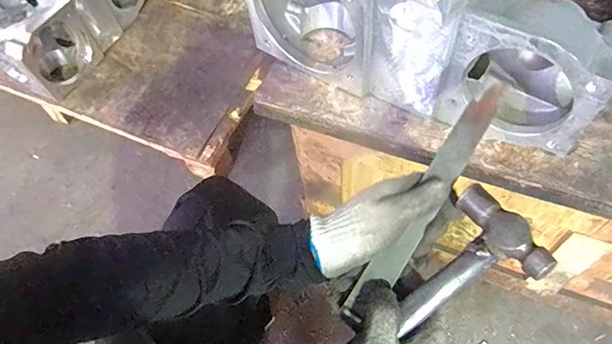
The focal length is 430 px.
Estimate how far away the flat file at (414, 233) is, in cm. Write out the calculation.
Endpoints: (495, 84), (350, 315)
Actual size ≈ 25.1 cm
Size in pixels = sqrt((495 - 350)^2 + (315 - 84)^2) = 273 px
Distance = focal length * actual size / size in pixels = 430 * 25.1 / 273 = 39.5 cm
